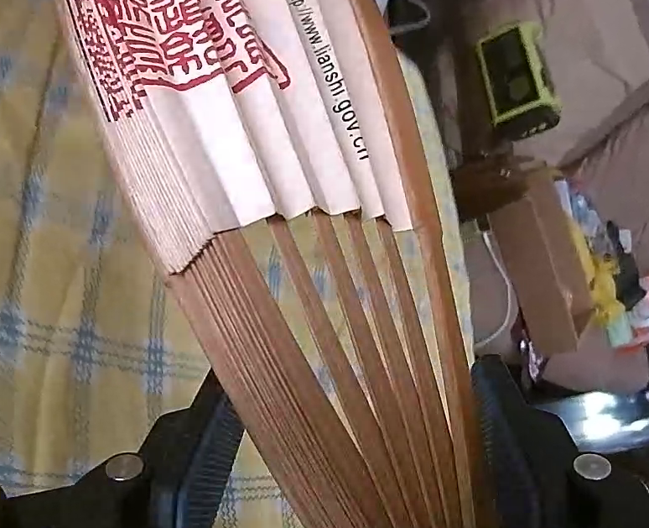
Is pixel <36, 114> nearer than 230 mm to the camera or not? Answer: yes
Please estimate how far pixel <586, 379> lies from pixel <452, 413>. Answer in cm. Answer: 144.0 cm
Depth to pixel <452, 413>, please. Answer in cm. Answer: 10.4 cm
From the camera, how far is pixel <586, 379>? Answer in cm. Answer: 131.6 cm
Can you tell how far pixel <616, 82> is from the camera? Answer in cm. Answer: 103.3 cm
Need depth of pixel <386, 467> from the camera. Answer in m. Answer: 0.094 m
